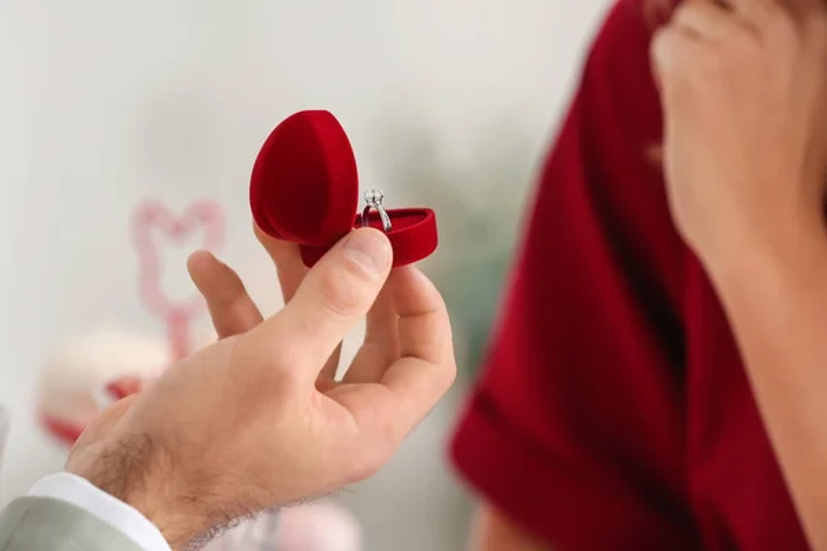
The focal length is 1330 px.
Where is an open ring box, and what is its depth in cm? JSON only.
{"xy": [324, 193], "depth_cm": 48.6}
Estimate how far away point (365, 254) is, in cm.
48.6
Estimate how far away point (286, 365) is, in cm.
48.1
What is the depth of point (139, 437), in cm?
48.1
